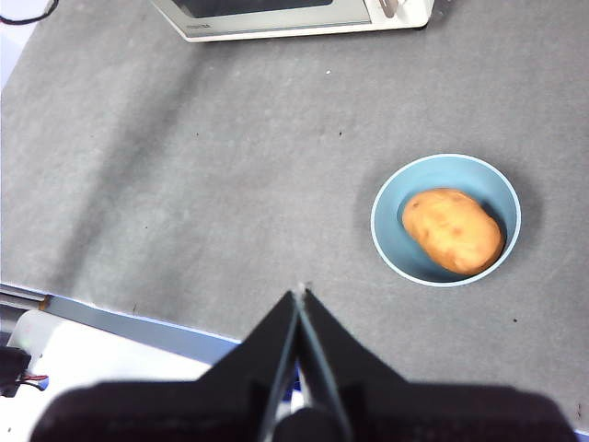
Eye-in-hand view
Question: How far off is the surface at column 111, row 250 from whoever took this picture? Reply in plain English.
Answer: Close to 566mm.

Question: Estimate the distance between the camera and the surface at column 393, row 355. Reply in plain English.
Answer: 384mm from the camera.

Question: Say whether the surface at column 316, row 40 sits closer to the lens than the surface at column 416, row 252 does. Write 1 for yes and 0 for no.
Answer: 0

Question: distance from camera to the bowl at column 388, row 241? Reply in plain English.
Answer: The bowl at column 388, row 241 sits about 385mm away.

